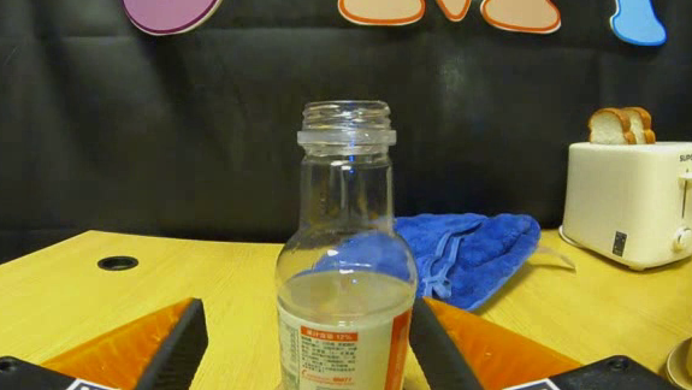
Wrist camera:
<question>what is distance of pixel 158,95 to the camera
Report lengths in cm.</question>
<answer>The z-distance from the camera to pixel 158,95 is 44.6 cm.</answer>
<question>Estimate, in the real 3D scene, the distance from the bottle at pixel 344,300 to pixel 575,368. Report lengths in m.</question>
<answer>In the real scene, the bottle at pixel 344,300 and pixel 575,368 are separated by 0.084 m, point to point.</answer>
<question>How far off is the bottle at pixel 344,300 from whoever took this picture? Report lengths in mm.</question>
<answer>Looking through the camera, the bottle at pixel 344,300 is about 136 mm away.</answer>
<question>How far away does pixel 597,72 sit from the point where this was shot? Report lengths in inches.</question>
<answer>Pixel 597,72 lies at roughly 19.0 in from the camera.</answer>
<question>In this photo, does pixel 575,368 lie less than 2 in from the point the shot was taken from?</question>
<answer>no</answer>
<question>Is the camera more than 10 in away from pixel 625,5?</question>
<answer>yes</answer>
